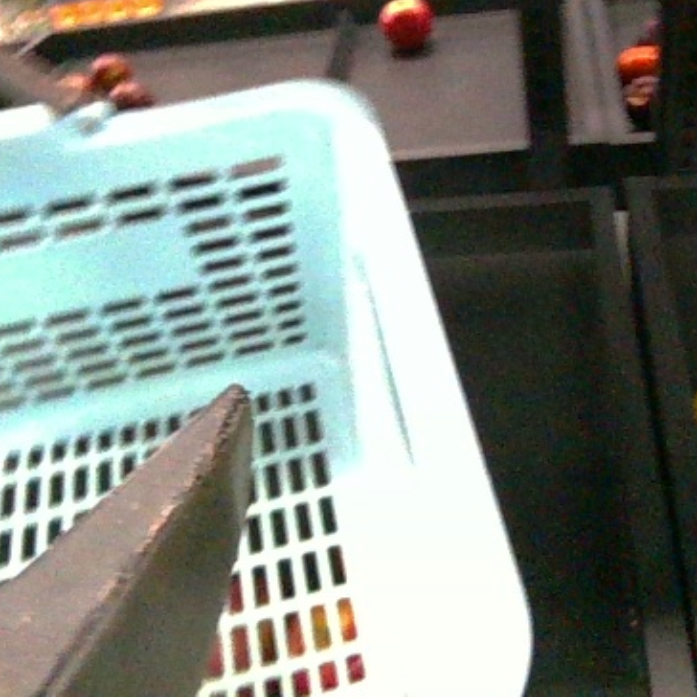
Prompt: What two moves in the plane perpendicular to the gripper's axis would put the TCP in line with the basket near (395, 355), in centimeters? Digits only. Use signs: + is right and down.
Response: (-2.1, 9.8)

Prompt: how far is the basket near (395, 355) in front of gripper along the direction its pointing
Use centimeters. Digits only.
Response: 13.8

